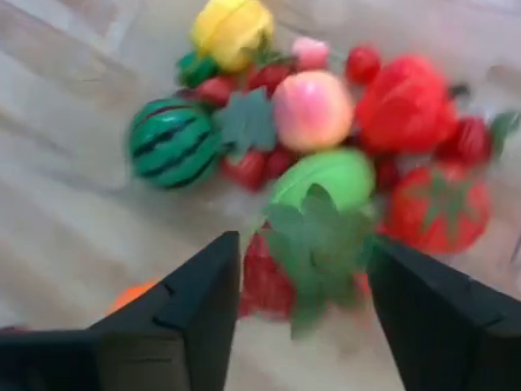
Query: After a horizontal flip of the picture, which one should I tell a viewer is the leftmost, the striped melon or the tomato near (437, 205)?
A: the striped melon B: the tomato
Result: B: the tomato
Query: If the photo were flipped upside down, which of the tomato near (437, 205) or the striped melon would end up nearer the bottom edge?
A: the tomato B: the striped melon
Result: B: the striped melon
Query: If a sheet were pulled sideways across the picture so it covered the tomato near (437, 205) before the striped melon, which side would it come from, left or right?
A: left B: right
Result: B: right
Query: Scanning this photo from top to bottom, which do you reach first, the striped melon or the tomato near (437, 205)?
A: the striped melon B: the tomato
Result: A: the striped melon
